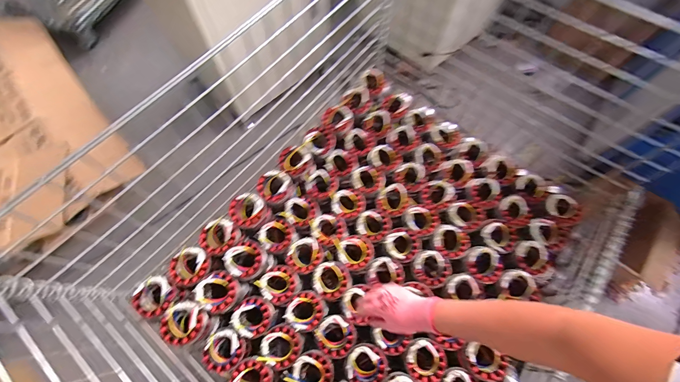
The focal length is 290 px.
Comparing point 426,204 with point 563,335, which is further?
point 426,204

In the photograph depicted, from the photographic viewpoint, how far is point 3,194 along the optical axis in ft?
3.063

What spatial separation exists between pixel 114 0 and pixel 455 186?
186.6cm

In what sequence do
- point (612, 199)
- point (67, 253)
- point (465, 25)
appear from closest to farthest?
1. point (67, 253)
2. point (465, 25)
3. point (612, 199)

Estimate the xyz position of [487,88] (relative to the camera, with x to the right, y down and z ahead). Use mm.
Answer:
(392, -273, 776)

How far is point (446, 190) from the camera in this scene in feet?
2.644

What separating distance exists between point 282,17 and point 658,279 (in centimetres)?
152.8

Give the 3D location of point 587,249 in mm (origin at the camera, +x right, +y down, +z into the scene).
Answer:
(665, 157, 788)

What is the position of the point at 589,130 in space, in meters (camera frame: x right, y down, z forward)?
(0.581, -0.142, 0.683)

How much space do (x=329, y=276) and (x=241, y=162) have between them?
0.354m

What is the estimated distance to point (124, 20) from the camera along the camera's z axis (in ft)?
5.059

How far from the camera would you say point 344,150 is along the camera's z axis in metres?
0.852

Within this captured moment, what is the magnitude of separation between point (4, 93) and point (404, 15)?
1501mm

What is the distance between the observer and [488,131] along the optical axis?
0.869m

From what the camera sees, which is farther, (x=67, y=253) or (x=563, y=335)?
(x=67, y=253)

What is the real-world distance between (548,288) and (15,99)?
6.215ft

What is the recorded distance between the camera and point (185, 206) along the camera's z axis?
24.06 inches

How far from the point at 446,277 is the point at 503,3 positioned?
613mm

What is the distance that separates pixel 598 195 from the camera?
790 mm

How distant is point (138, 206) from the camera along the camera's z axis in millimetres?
509

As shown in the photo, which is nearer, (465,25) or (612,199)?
(465,25)

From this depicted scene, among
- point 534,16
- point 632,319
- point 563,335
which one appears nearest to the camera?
point 563,335

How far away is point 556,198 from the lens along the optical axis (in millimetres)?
777
